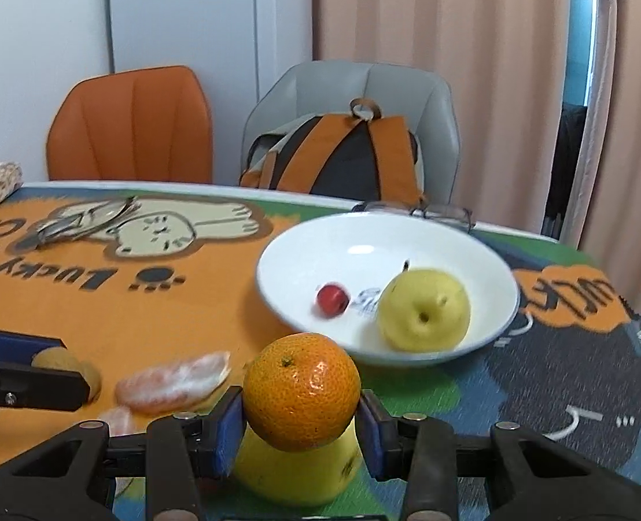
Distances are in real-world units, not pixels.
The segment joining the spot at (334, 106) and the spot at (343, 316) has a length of 67.8 cm.
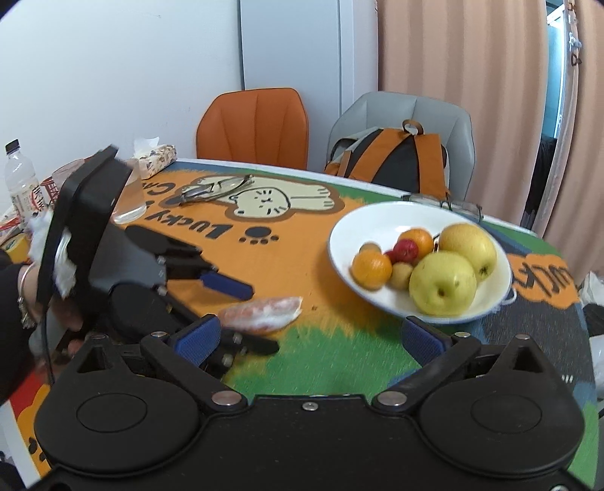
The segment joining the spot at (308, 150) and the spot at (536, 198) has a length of 129.0 cm.
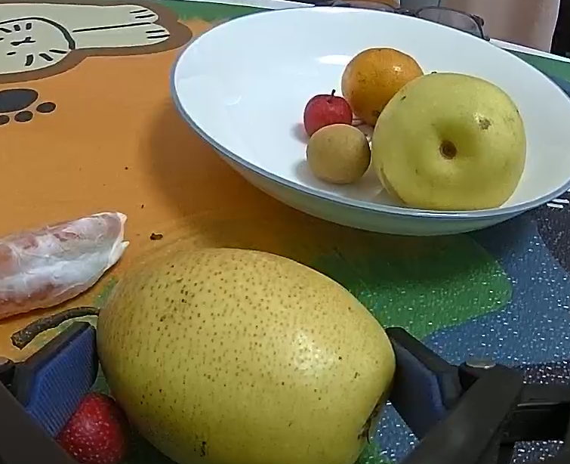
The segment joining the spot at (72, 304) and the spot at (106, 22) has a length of 29.2 cm.
